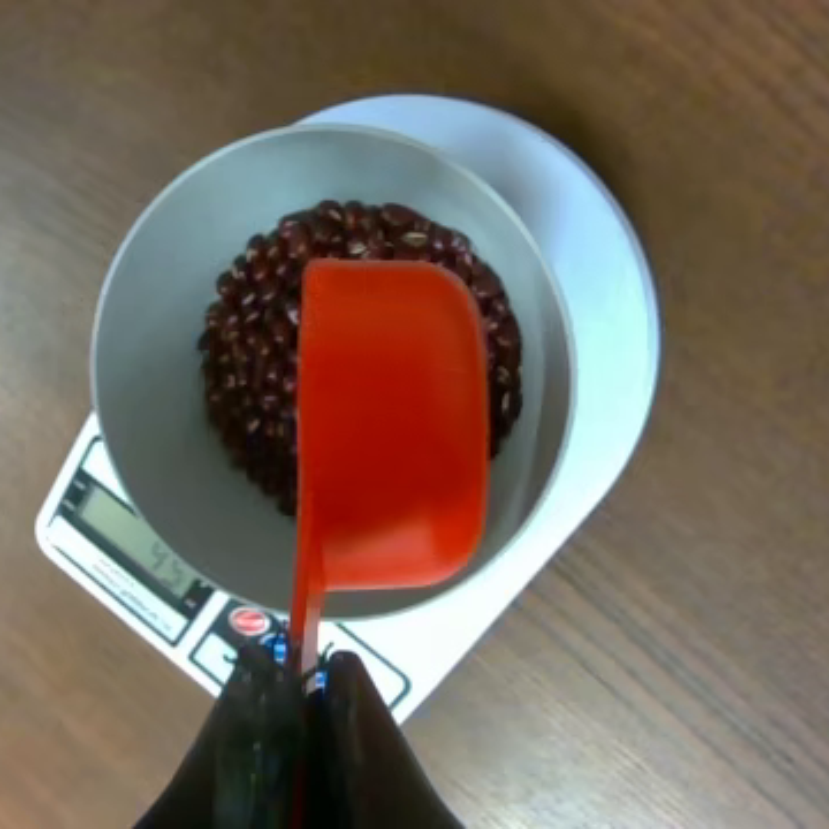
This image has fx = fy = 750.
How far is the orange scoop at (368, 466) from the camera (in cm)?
11.2
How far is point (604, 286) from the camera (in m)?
0.201
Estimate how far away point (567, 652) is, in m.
0.258
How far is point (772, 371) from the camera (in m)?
0.229
